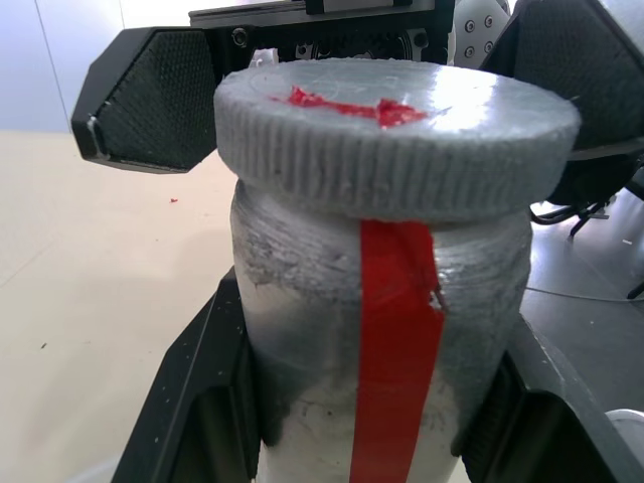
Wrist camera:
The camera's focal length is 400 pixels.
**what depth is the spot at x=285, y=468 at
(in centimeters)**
about 7.1 centimeters

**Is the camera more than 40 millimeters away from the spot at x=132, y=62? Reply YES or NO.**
YES

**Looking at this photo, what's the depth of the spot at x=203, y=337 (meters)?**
about 0.064 meters

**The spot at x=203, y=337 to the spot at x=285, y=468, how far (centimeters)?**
about 2.9 centimeters

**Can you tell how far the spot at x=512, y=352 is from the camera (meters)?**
about 0.062 meters

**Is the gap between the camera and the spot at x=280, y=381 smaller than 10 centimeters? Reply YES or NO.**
YES

